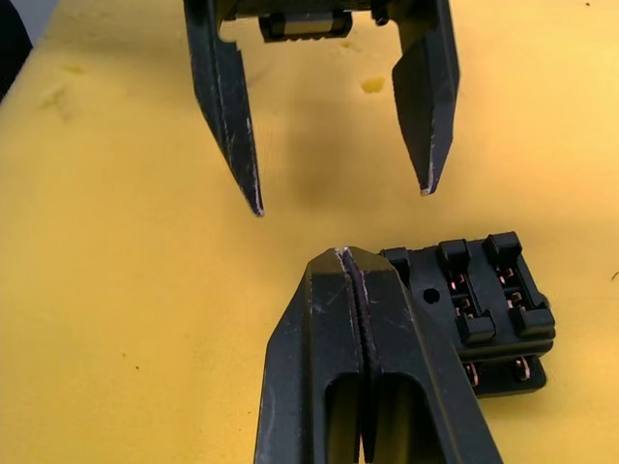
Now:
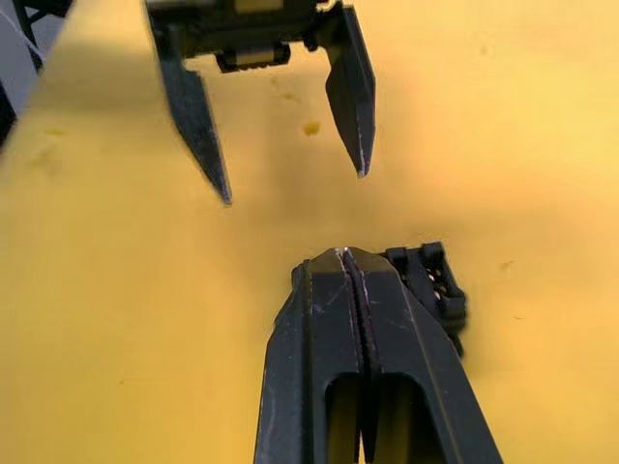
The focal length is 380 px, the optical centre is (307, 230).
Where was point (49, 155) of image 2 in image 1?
[63, 96]
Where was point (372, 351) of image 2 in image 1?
on the gripper
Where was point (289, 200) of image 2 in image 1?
[341, 170]
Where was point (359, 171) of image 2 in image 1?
moved
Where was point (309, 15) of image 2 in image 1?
out of view
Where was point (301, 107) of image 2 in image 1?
[359, 59]
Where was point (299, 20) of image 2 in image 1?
out of view
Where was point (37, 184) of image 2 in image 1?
[47, 129]
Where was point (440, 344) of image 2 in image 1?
on the gripper
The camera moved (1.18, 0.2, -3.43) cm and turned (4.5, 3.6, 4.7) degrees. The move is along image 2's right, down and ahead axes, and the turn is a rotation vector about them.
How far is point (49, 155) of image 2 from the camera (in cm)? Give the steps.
In image 1: (63, 96)
Lens distortion: small
Corrected for the turn = (63, 96) rotated by (-4.5, -3.6, -4.7) degrees = (25, 145)
Shift in x = 25 - 49 = -24 px
Pixels from centre = 25 - 307 = -282 px
Depth = (focal length * move right - pixels from centre * move ahead) / shift = (380 * 1.18 - (-282) * (-3.43)) / (-24) = (448.4 - 967.26) / (-24) = -518.86 / (-24) = 21.6 cm
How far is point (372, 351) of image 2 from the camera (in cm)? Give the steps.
In image 1: it moves with the camera, so can't triangulate
Depth: about 6.2 cm
